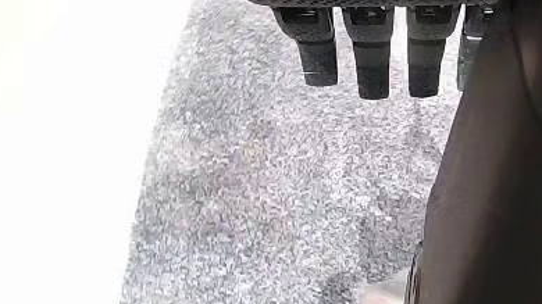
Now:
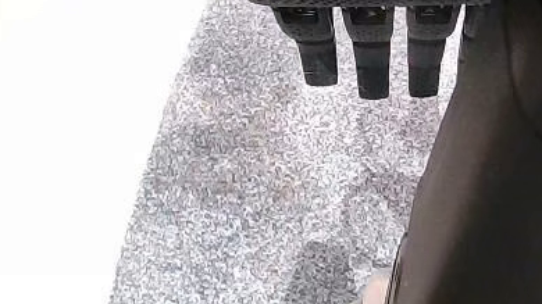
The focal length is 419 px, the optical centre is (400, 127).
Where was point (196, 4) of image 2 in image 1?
[165, 56]
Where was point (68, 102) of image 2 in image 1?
[51, 168]
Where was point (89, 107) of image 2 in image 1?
[72, 170]
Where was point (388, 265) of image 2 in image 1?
[382, 279]
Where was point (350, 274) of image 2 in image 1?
[347, 294]
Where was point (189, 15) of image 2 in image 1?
[160, 68]
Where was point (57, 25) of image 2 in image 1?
[32, 96]
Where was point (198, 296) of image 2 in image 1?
out of view
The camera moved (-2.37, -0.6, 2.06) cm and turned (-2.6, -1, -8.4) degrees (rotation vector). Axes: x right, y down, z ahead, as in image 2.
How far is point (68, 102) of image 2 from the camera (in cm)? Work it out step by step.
Match in image 1: (51, 168)
Lens distortion: small
Corrected for the turn = (51, 168) rotated by (2.6, 1, 8.4) degrees = (63, 98)
Disparity in x = 63 − 68 = -5 px, too small to triangulate
Depth by eye ≈ 57.8 cm
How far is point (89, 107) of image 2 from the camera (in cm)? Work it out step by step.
Match in image 1: (72, 170)
Lens distortion: small
Corrected for the turn = (72, 170) rotated by (2.6, 1, 8.4) degrees = (83, 103)
Disparity in x = 83 − 89 = -6 px, too small to triangulate
Depth by eye ≈ 57.3 cm
